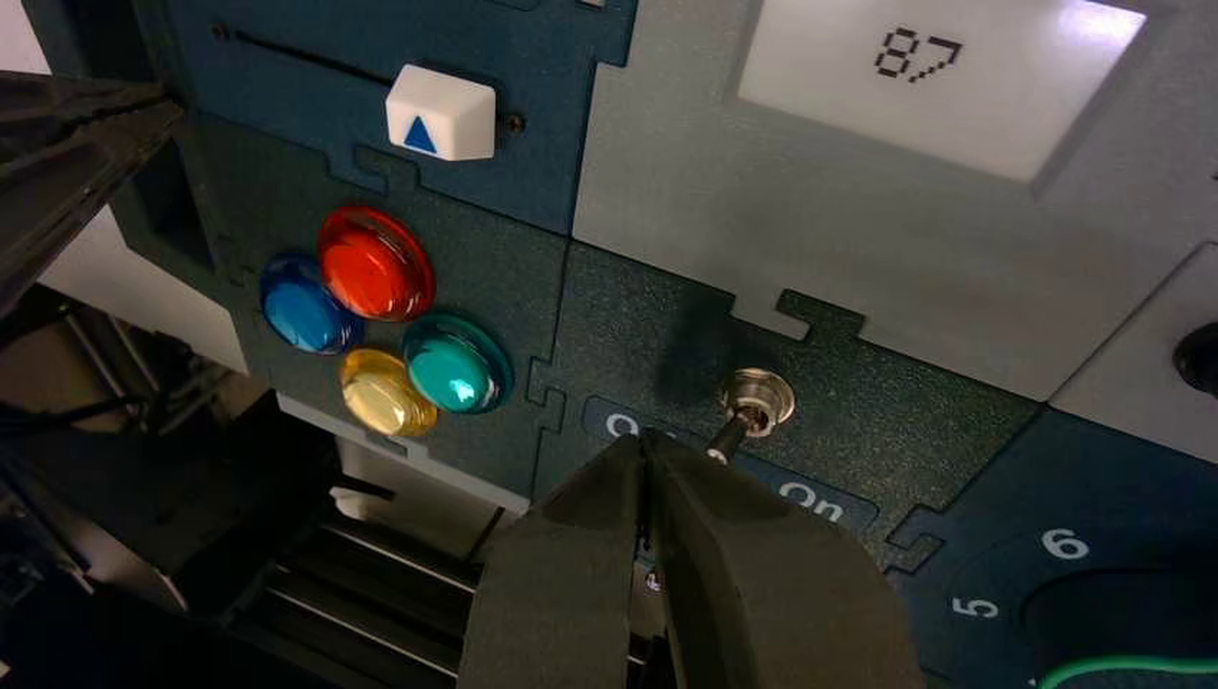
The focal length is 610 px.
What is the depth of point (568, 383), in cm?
16.2
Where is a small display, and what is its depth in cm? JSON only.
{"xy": [961, 79], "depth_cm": 9.3}
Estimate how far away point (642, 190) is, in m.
0.12
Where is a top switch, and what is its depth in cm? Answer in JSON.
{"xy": [437, 106], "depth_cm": 11.2}
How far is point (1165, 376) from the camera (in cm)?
10.7
